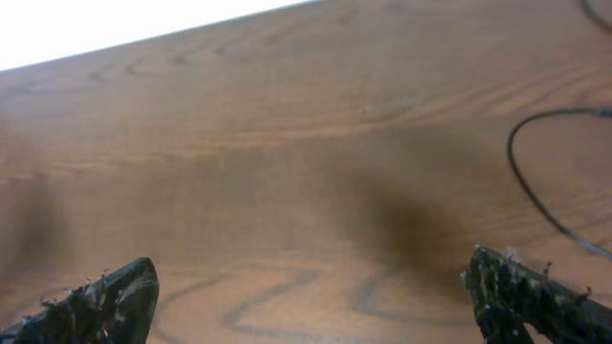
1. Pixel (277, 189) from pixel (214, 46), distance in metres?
0.366 meters.
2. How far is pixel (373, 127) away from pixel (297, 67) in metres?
0.184 meters.
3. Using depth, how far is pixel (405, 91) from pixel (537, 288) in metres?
0.409 meters.
